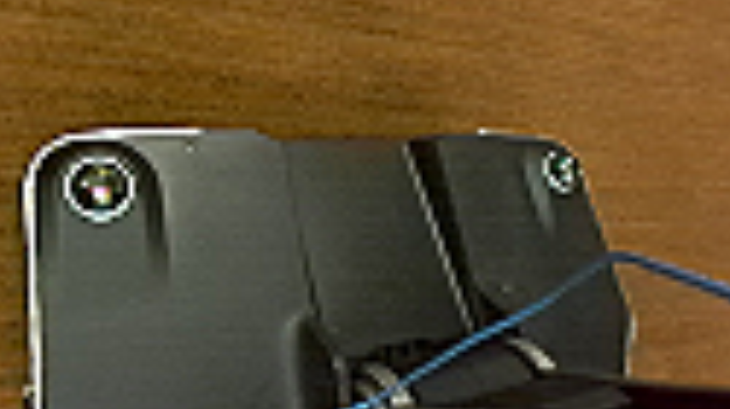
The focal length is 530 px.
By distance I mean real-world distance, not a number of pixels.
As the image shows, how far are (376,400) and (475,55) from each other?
756mm

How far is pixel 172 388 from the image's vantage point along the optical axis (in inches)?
16.76

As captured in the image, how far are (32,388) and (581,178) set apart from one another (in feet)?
2.168

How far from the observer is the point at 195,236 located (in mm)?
475

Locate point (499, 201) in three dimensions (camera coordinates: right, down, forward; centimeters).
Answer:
(16.2, -0.3, 64.8)

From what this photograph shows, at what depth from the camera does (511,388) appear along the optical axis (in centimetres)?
41.7

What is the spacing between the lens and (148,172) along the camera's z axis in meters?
0.475

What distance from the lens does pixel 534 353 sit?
48.2 centimetres

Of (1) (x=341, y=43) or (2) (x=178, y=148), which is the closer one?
(2) (x=178, y=148)

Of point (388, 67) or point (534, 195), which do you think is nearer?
point (534, 195)

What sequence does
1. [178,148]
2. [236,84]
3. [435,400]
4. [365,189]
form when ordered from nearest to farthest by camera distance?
[435,400]
[178,148]
[365,189]
[236,84]

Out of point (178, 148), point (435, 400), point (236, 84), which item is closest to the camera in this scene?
point (435, 400)

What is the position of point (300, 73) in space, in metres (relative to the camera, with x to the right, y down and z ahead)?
(-0.104, -0.212, 0.860)

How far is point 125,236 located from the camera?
44.9 centimetres

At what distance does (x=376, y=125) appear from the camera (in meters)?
0.806

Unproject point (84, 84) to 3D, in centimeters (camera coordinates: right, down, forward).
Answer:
(-39.3, -16.8, 73.7)

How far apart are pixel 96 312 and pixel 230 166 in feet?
0.581

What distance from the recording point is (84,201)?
0.436 m

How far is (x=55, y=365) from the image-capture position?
399mm

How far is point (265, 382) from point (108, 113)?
479mm

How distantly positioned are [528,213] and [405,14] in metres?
0.482

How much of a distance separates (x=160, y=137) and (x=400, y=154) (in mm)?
297

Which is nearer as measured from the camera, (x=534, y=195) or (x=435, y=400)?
(x=435, y=400)
